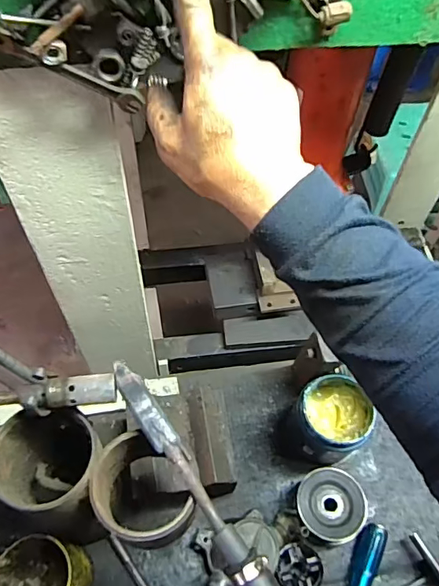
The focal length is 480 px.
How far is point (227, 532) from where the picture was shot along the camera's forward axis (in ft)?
1.166

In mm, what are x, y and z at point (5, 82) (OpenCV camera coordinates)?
(-181, -178, 413)

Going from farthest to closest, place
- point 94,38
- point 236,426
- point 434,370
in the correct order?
point 236,426 > point 94,38 > point 434,370

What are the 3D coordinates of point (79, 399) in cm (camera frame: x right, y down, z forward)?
(-11.6, 8.8, 38.5)

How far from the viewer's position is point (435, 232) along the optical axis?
1.349 m

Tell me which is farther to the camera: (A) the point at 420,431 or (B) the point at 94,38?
(B) the point at 94,38

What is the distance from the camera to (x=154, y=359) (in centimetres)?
90.5

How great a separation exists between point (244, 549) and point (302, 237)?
0.778 ft

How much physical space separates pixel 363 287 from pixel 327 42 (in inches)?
9.36

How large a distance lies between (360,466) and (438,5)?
0.506 m

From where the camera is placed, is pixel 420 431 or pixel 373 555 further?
pixel 373 555

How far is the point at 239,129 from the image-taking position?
31.5 cm

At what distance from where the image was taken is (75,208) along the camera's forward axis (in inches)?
21.62

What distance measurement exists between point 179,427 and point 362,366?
301mm

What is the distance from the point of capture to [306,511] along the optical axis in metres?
0.544

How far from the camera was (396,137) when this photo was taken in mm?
1433

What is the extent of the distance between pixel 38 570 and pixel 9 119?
0.472 metres

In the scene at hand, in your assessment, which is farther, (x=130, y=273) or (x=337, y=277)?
(x=130, y=273)

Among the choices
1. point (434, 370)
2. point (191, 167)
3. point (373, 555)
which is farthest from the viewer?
point (373, 555)

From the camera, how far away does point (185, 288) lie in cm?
168.4

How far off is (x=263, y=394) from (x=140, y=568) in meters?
0.267

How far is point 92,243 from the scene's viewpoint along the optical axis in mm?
603

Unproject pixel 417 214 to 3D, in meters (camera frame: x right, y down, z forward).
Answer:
(0.442, -0.174, 1.086)
